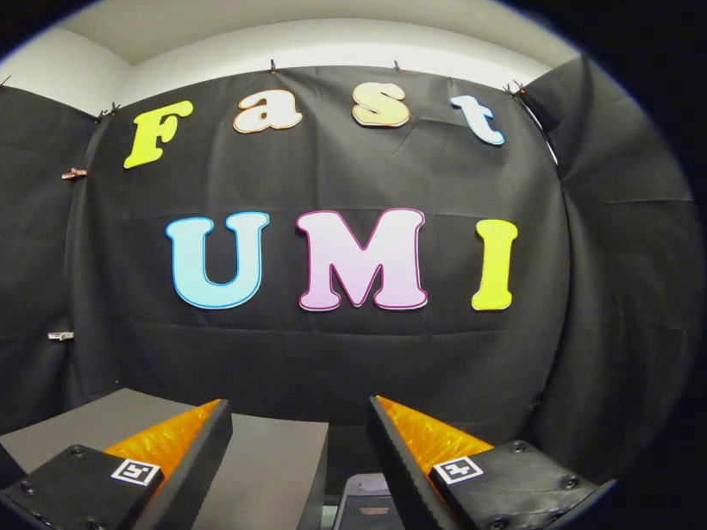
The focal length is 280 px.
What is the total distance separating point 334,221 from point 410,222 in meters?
0.22

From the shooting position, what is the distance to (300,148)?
804 mm

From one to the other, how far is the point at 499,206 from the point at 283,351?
0.85 m

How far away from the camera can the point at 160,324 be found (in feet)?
2.57

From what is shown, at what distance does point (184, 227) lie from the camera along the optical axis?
0.79m

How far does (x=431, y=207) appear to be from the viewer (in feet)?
2.63

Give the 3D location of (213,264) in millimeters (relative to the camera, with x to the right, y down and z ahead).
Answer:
(-425, -10, 789)

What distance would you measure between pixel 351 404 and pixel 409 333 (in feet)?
1.01

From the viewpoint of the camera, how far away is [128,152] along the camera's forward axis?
0.81 meters

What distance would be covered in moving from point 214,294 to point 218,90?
931 mm

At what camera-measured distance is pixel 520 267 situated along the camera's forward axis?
2.625 ft

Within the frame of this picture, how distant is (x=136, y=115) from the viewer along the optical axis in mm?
821

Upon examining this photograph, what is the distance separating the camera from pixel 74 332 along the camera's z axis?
28.40 inches

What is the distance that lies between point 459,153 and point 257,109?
2.303ft

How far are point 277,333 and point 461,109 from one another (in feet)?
3.58

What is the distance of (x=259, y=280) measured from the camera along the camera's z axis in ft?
2.57

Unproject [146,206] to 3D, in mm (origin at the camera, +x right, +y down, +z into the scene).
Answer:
(-726, -269, 800)

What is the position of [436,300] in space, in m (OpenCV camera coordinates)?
(0.242, 0.110, 0.787)
